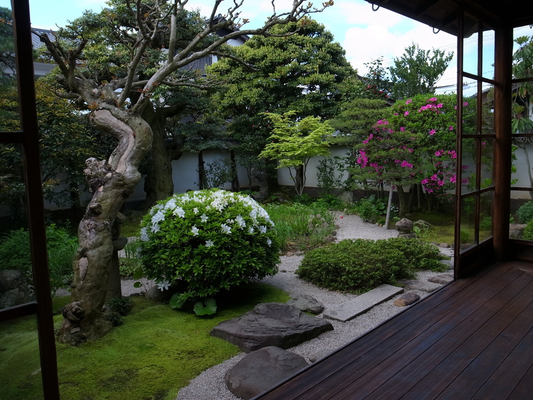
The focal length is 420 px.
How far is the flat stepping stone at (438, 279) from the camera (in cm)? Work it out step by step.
Edges: (427, 280), (453, 275)
Actual size ≈ 27.1 cm
Apparent size = sqrt((453 - 427)^2 + (280 - 275)^2) = 26 px
Depth = focal length * actual size / apparent size = 420 * 27.1 / 26 = 437.8 cm
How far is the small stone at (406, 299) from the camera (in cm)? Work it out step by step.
Edges: (394, 305), (417, 294)
Actual size ≈ 22.7 cm
Apparent size = sqrt((417 - 394)^2 + (305 - 294)^2) = 25 px
Depth = focal length * actual size / apparent size = 420 * 22.7 / 25 = 381.4 cm
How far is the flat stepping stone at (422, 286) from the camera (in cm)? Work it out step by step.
Edges: (404, 282), (437, 288)
Actual size ≈ 33.1 cm
Apparent size = sqrt((437 - 404)^2 + (288 - 282)^2) = 34 px
Depth = focal length * actual size / apparent size = 420 * 33.1 / 34 = 408.9 cm
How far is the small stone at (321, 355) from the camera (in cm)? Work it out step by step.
Edges: (309, 361), (332, 349)
Actual size ≈ 17.2 cm
Apparent size = sqrt((332 - 309)^2 + (361 - 349)^2) = 26 px
Depth = focal length * actual size / apparent size = 420 * 17.2 / 26 = 277.8 cm
